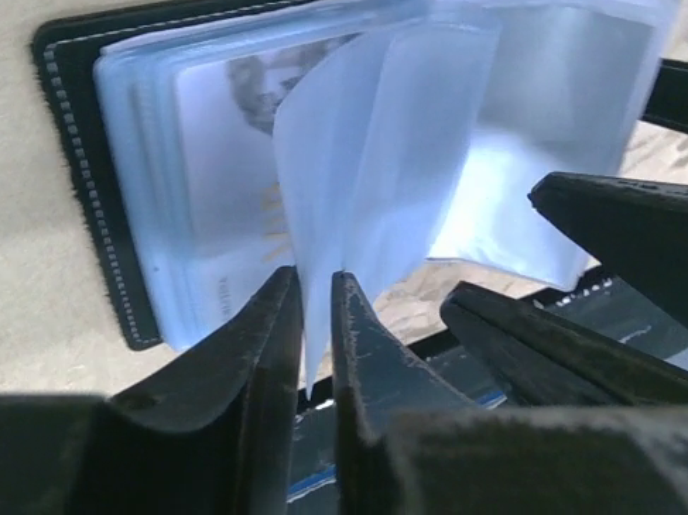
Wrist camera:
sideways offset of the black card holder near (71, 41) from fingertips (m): left: 0.045
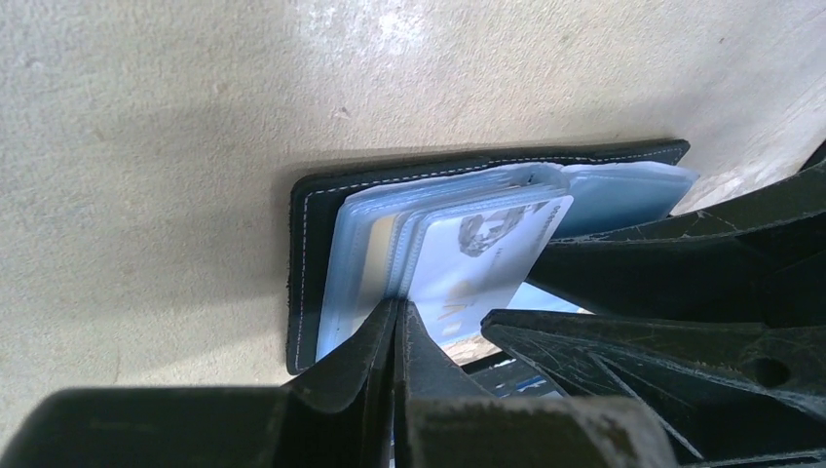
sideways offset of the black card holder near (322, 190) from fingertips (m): left: 0.016
